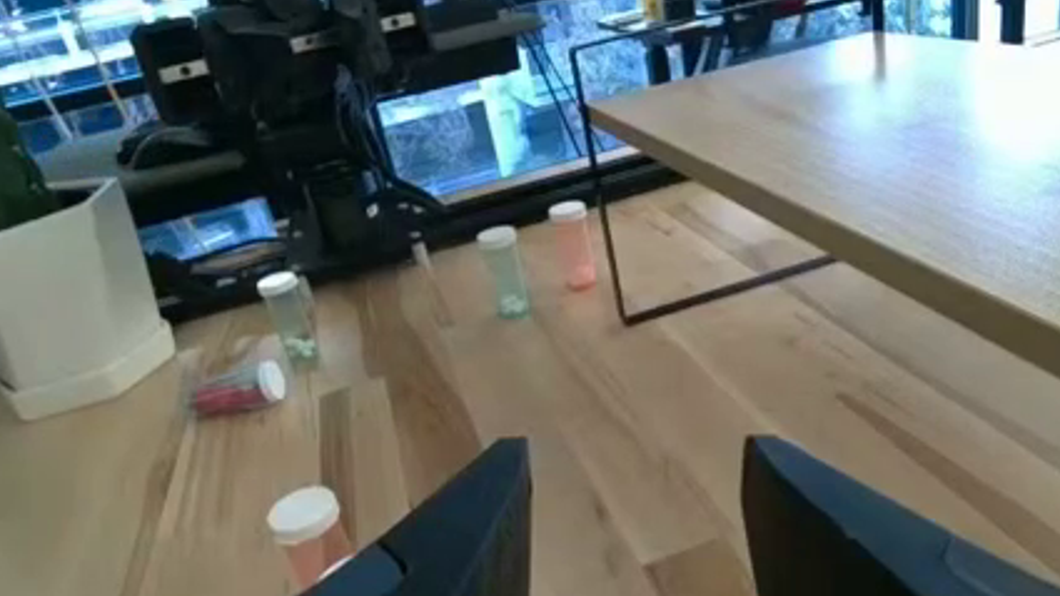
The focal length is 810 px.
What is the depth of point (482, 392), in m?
0.489
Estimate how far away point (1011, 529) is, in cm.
31.5
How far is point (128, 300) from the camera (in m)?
0.591
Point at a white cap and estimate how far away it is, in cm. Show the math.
Pixel: (303, 514)
Opposite edges: (270, 529), (337, 501)
Size in pixels = √((337 - 270)² + (529 - 501)²) = 73 px
Actual size ≈ 2.6 cm
Depth = focal length · actual size / size in pixels = 810 · 2.6 / 73 = 28.8 cm
